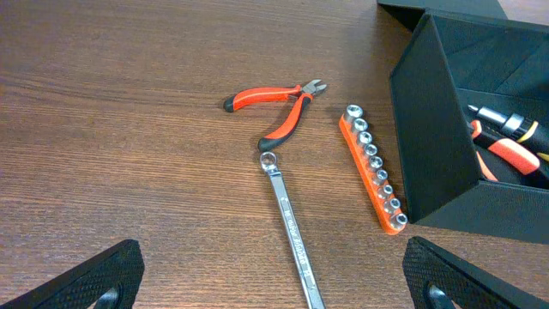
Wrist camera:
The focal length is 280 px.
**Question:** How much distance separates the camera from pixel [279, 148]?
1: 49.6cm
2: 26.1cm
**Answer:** 2

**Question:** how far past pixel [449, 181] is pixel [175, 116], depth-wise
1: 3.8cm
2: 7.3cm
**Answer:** 2

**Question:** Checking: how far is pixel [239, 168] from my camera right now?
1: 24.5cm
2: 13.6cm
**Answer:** 1

